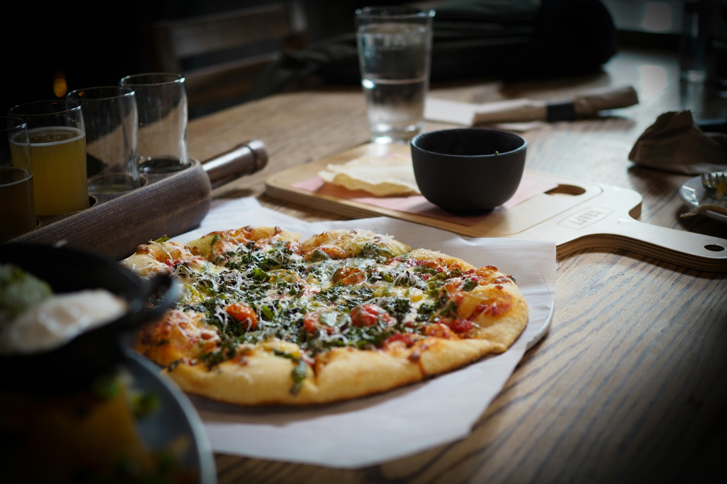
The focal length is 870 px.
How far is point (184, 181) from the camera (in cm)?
76.6
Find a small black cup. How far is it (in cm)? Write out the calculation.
Position in the image: (468, 167)
Edges: (414, 168), (523, 167)
Apparent size = √((523 − 414)² + (168 − 167)²) = 109 px
Actual size ≈ 9.5 cm
Distance = focal length × actual size ÷ apparent size = 870 × 9.5 ÷ 109 = 75.8 cm
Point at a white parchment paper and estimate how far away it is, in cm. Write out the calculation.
Position in the image: (395, 407)
Edges: (212, 448), (552, 276)
Apparent size = √((552 − 212)² + (448 − 276)²) = 381 px
Actual size ≈ 24.5 cm
Distance = focal length × actual size ÷ apparent size = 870 × 24.5 ÷ 381 = 55.9 cm
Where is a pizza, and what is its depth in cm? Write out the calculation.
Position in the image: (320, 313)
Edges: (142, 328), (526, 313)
Apparent size = √((526 − 142)² + (328 − 313)²) = 384 px
Actual size ≈ 27.4 cm
Distance = focal length × actual size ÷ apparent size = 870 × 27.4 ÷ 384 = 62.1 cm
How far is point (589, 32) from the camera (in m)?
1.226
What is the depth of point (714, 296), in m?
0.665
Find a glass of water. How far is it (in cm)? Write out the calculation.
Position in the image: (395, 69)
Edges: (393, 6), (395, 141)
Apparent size = √((395 − 393)² + (141 − 6)²) = 135 px
Actual size ≈ 14.9 cm
Distance = focal length × actual size ÷ apparent size = 870 × 14.9 ÷ 135 = 96.0 cm
